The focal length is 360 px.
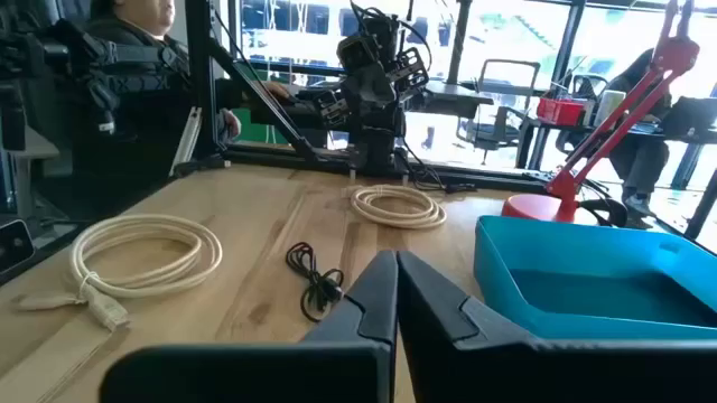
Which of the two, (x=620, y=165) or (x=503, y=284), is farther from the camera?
(x=620, y=165)

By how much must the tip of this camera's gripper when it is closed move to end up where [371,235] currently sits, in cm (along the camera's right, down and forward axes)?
(-0.2, 3.0, 40.8)

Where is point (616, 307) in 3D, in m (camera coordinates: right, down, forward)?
(0.286, 0.120, 0.409)

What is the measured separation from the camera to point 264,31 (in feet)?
11.091

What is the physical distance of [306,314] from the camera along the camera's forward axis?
1.142ft

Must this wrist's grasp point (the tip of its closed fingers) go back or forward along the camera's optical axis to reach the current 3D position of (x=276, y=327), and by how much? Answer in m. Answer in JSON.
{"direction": "forward", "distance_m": 0.222}

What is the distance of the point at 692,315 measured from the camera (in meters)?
0.402

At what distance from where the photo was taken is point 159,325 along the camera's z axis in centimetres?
31.9

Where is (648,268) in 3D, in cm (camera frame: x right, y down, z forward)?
(36.4, 8.6, 46.4)

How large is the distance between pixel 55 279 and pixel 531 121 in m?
2.631

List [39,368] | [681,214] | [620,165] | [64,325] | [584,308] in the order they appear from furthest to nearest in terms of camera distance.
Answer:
[681,214] > [620,165] > [584,308] > [64,325] > [39,368]

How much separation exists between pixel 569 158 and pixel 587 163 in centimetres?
2.8

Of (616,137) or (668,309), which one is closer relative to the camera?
(668,309)

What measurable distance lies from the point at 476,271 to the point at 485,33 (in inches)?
134.06

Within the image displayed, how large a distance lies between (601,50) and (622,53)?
0.178m

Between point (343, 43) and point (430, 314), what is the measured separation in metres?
0.562

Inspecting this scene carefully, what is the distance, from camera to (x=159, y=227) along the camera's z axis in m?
0.449

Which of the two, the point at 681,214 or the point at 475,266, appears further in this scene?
the point at 681,214

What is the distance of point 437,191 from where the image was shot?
711mm

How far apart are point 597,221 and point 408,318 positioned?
0.636 metres

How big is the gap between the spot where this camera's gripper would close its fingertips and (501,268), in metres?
0.271

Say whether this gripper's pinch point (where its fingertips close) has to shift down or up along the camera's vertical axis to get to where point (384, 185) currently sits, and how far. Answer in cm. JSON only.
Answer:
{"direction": "up", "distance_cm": 4.8}

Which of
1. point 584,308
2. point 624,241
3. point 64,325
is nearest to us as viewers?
point 64,325

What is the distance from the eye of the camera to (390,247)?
0.491m

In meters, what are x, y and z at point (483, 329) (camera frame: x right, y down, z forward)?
(0.020, 0.022, 0.061)

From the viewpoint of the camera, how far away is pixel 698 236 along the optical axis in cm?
277.1

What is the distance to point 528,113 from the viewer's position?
2.618 metres
